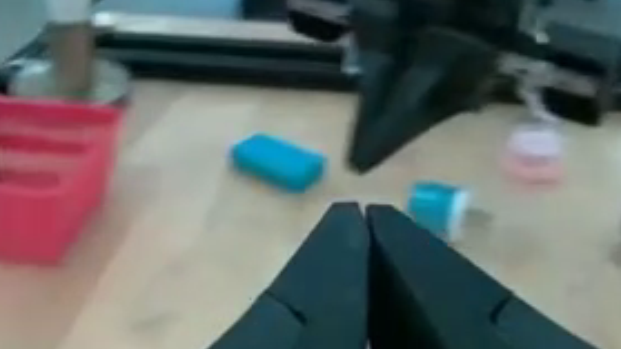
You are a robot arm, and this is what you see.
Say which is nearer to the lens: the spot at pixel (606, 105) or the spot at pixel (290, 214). the spot at pixel (606, 105)
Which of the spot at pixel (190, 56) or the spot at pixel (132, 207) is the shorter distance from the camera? the spot at pixel (132, 207)
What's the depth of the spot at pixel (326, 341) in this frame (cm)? 6.7 cm
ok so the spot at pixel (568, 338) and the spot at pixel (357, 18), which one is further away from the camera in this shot the spot at pixel (357, 18)
